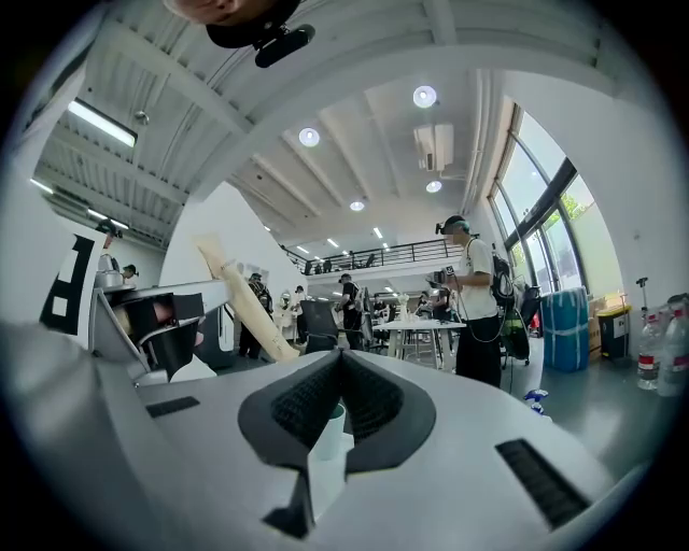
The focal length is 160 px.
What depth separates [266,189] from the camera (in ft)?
18.466

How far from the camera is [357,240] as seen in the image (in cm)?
708.0

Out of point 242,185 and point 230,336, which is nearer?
point 230,336

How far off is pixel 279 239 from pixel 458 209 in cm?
831.3

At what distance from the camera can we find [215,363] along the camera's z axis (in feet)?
4.987

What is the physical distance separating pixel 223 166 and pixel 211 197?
1.764m

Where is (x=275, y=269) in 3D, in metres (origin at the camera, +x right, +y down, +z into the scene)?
(-2.005, -0.107, 4.377)

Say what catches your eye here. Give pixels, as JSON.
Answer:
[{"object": "cup", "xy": [331, 428]}]

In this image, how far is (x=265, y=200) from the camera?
595.3 cm

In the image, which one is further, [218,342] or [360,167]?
[360,167]

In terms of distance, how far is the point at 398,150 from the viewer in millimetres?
4124

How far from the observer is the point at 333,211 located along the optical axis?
23.420 feet

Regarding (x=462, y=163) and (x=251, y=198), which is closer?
(x=462, y=163)

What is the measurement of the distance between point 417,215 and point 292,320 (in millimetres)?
5672

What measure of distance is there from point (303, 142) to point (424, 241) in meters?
4.965

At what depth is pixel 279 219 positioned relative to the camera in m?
7.313

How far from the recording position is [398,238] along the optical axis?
594.2cm

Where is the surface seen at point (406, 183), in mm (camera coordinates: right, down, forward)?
(2201, -3288, 5310)
